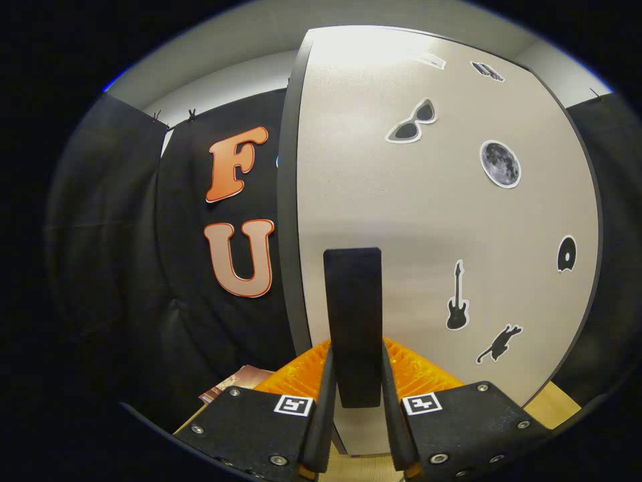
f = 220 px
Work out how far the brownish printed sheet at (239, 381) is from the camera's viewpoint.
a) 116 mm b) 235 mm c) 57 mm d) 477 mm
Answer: d
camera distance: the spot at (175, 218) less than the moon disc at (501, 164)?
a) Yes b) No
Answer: b
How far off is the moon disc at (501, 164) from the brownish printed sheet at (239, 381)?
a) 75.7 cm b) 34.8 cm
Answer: a
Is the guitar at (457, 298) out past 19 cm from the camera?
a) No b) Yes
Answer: a
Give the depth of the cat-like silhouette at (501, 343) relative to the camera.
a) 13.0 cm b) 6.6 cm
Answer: a
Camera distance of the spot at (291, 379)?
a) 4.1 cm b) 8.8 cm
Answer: b
